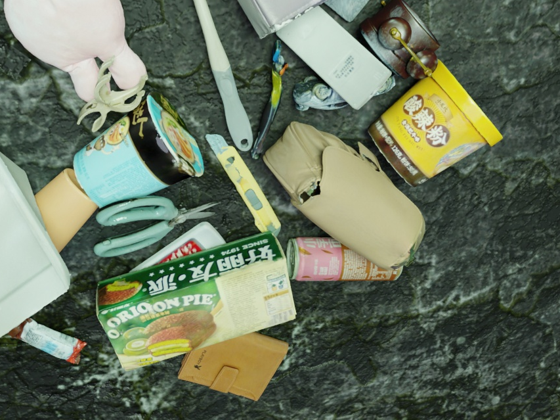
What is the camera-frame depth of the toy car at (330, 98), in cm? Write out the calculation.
Edge pixels: (292, 92), (391, 89)
Real size across the view ~ 11.7 cm
Size in pixels = sqrt((391 - 292)**2 + (92 - 89)**2) = 99 px
Focal length ~ 600 px
Depth = focal length * real size / size in pixels = 600 * 11.7 / 99 = 70.9 cm
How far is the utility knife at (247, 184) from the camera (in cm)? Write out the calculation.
Edge pixels: (216, 134), (274, 235)
Real size across the view ~ 14.9 cm
Size in pixels = sqrt((274 - 216)**2 + (235 - 134)**2) = 116 px
Depth = focal length * real size / size in pixels = 600 * 14.9 / 116 = 77.1 cm
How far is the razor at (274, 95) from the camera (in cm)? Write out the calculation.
Edge pixels: (280, 41), (255, 158)
Real size across the view ~ 14.1 cm
Size in pixels = sqrt((280 - 255)**2 + (158 - 41)**2) = 120 px
Depth = focal length * real size / size in pixels = 600 * 14.1 / 120 = 70.5 cm
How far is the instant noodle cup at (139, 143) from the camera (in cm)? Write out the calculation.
Edge pixels: (85, 194), (183, 124)
Real size across the view ~ 13.8 cm
Size in pixels = sqrt((183 - 85)**2 + (194 - 124)**2) = 120 px
Depth = focal length * real size / size in pixels = 600 * 13.8 / 120 = 69.0 cm
